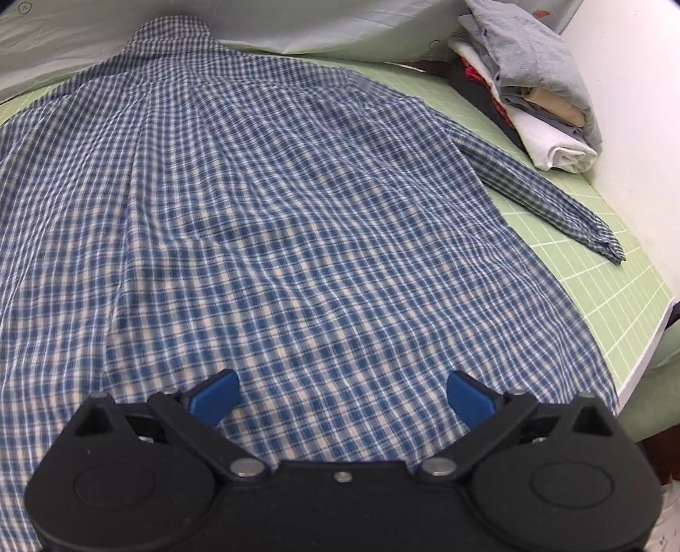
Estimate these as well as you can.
Operator: If you measured straight from the green grid mat at pixel column 602, row 269 to the blue checked shirt at pixel column 273, row 217 with a ruler, what would you get?
(A) 73.4 cm
(B) 41.8 cm
Robot: B
Operator: I'd like the distance from the camera to the blue checked shirt at pixel column 273, row 217.
(A) 3.3 cm
(B) 21.2 cm
(C) 11.4 cm
(D) 6.1 cm
Robot: B
Operator: Please tell me whether pixel column 283, row 308 or the green grid mat at pixel column 602, row 269 is farther from the camera.
(A) the green grid mat at pixel column 602, row 269
(B) pixel column 283, row 308
Robot: A
Operator: Tell me: pixel column 128, row 270 or pixel column 415, row 79, which is nearer the camera?
(A) pixel column 128, row 270
(B) pixel column 415, row 79
Robot: A
Operator: How far back from pixel column 153, row 377 is pixel column 407, row 246 along the optical axis?
(A) 31.8 cm
(B) 18.1 cm
(C) 10.3 cm
Robot: C
